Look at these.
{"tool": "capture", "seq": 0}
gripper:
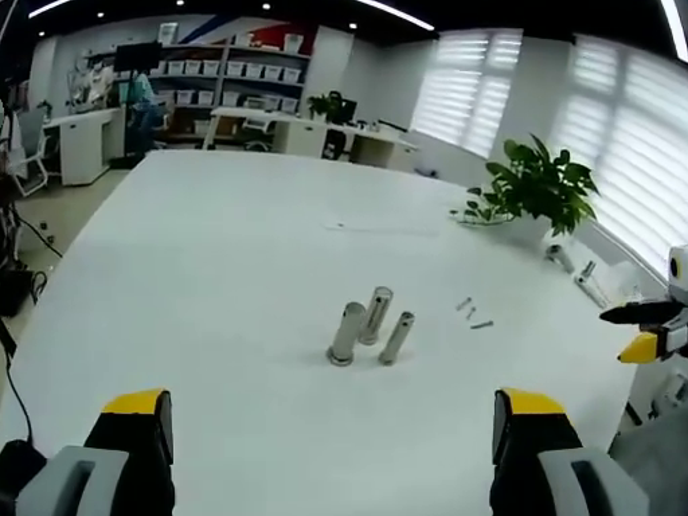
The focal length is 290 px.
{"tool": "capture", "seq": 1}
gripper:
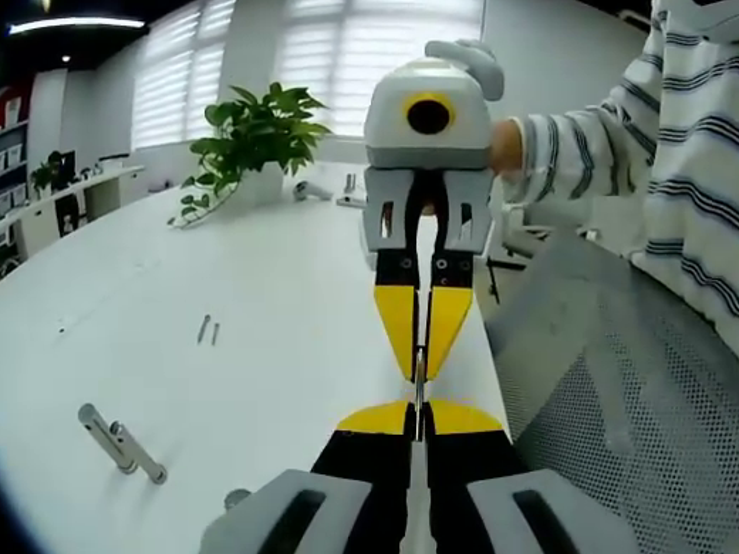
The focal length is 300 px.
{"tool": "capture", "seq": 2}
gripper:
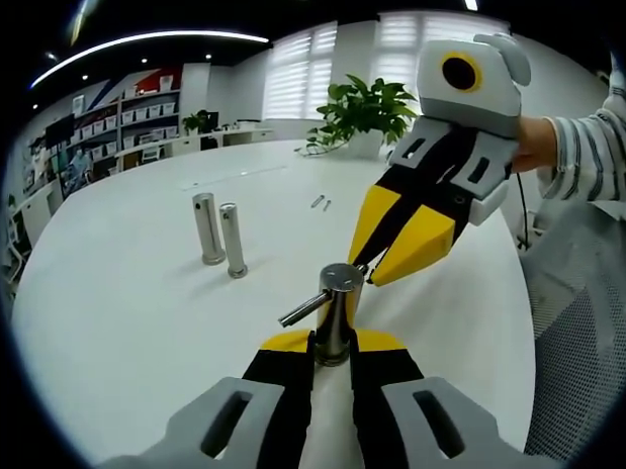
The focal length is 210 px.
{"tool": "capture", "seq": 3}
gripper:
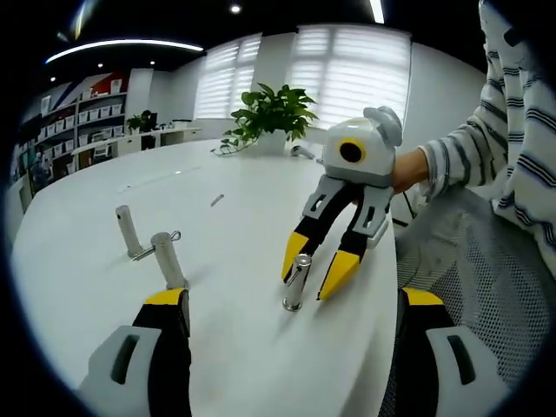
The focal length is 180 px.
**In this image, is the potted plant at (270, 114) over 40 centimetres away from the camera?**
yep

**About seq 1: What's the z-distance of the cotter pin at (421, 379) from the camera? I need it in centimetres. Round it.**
14 centimetres

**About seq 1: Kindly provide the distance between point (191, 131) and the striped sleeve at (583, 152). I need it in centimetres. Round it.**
342 centimetres

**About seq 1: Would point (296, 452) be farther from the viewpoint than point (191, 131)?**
nope

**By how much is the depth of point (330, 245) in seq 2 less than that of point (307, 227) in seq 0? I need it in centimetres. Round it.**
27 centimetres

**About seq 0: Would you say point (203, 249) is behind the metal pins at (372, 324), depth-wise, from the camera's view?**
yep

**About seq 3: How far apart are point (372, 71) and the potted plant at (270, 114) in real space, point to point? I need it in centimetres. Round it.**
202 centimetres

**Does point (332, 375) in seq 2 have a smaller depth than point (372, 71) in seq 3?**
yep

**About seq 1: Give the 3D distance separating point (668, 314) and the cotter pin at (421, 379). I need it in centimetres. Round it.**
22 centimetres

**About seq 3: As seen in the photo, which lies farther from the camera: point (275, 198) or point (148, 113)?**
point (148, 113)

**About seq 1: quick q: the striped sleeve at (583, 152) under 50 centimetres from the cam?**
yep

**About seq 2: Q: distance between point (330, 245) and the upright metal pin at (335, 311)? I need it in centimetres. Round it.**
14 centimetres

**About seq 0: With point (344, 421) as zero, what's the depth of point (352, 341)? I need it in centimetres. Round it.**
4 centimetres

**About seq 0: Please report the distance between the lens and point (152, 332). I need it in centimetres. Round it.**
23 centimetres

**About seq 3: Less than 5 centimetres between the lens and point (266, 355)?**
nope

